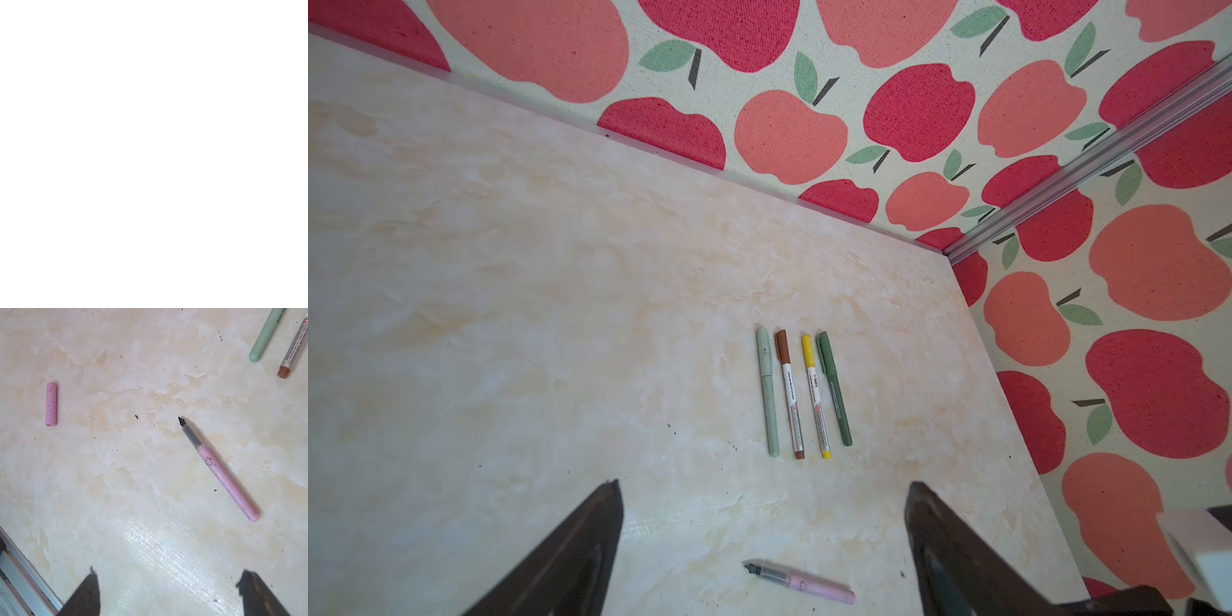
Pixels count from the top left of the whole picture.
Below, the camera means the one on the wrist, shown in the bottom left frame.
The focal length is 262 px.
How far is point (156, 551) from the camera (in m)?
0.28
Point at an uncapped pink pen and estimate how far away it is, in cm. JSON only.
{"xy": [221, 471], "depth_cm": 25.3}
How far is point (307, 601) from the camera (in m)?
0.22
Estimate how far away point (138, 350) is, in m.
0.33
